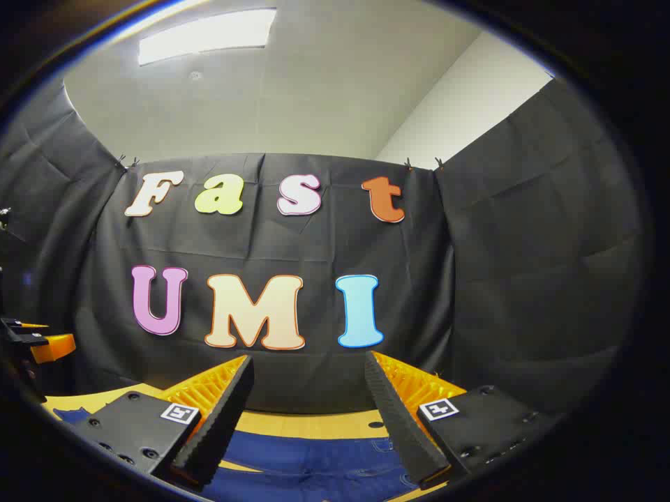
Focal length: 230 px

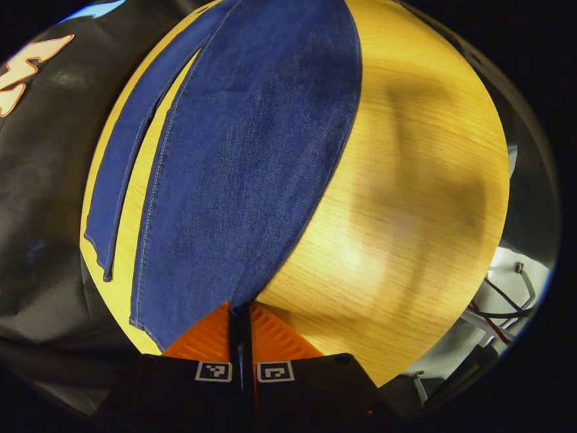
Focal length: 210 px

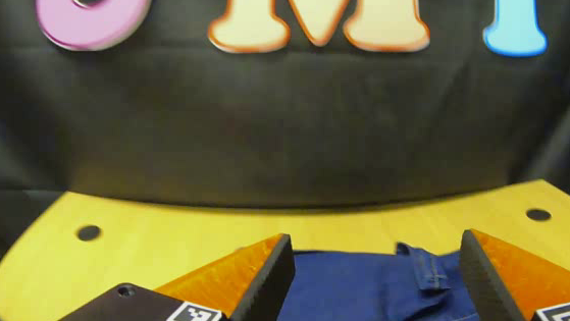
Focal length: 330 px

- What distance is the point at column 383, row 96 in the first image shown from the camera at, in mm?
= 1223
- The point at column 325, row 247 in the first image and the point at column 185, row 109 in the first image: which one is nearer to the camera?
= point at column 325, row 247 in the first image
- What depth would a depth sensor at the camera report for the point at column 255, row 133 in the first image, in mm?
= 1582
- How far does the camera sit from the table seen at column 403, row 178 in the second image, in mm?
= 105
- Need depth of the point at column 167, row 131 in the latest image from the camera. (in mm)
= 508
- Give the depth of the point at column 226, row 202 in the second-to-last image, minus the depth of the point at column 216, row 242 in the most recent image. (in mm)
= -373
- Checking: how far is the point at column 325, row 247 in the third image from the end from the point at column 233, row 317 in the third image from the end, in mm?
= 397
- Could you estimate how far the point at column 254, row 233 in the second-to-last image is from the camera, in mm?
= 141
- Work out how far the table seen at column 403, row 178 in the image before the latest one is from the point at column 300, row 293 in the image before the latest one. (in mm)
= 100
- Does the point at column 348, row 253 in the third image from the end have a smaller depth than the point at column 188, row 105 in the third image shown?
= no
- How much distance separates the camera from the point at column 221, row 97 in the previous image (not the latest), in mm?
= 163
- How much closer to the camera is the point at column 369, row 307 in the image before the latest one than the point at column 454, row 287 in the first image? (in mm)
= 722
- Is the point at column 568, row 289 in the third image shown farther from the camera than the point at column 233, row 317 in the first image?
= no
